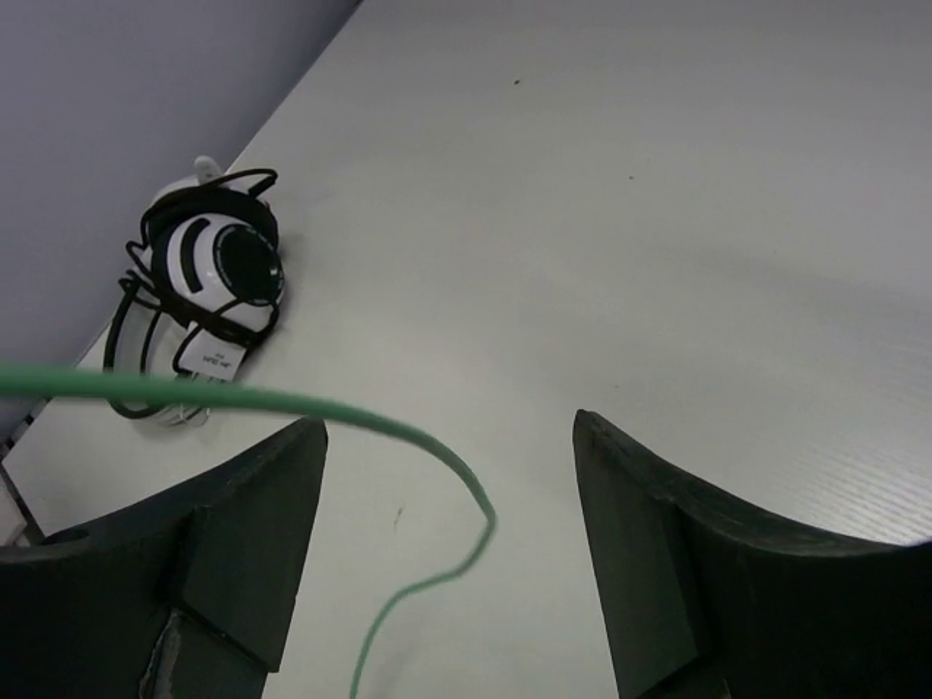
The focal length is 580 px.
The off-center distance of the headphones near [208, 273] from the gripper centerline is 7in to the left.
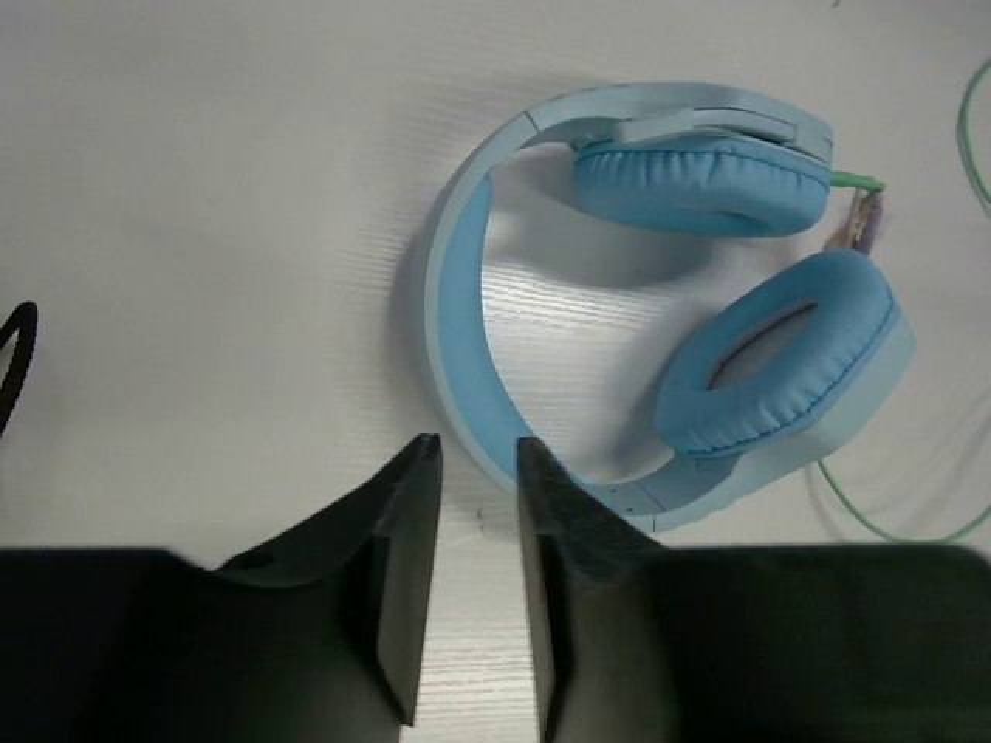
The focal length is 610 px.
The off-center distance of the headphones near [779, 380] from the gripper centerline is 5in to the right.
